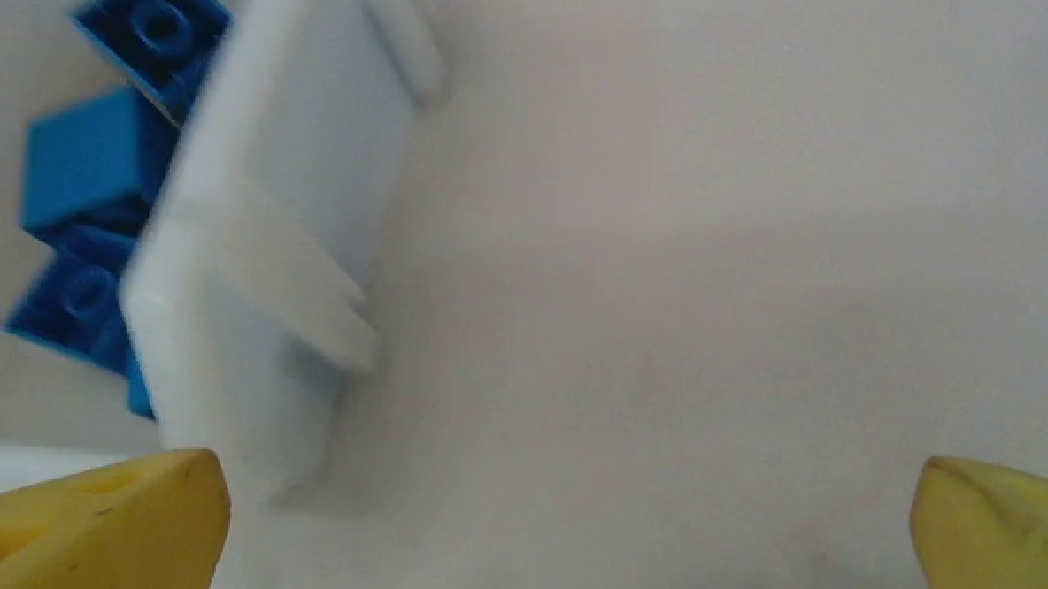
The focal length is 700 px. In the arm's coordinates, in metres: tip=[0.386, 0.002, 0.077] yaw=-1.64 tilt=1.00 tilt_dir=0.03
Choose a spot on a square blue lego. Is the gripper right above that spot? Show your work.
Square blue lego: pixel (160, 27)
Where the gripper would land: (617, 545)
Gap right in the image: about -0.115 m
Gap up in the image: about 0.123 m
Image right, in the arm's axes = (cos(yaw), sin(yaw)) = (cos(-1.64), sin(-1.64)) = (-0.069, -0.998)
Image up, in the arm's axes = (-sin(yaw), cos(yaw)) = (0.998, -0.069)
Move = gap right * image right + gap up * image up = -0.115 * (-0.069, -0.998) + 0.123 * (0.998, -0.069) = (0.131, 0.106) m
Goal = tip + move = (0.386, 0.002) + (0.131, 0.106) = (0.517, 0.108) m
Distance to move = sqrt(0.131^2 + 0.106^2) = 0.169 m
Lined up (within 0.02 m)? 0.169 >= 0.02, so no
